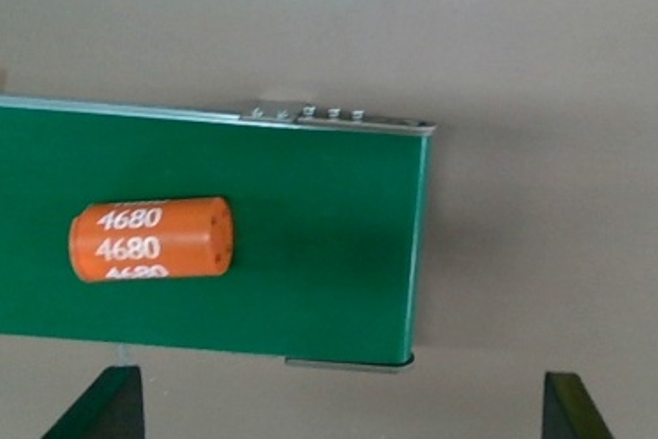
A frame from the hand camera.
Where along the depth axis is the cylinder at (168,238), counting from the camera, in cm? 37.8
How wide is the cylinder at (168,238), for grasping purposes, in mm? 43
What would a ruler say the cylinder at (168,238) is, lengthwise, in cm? 8.9
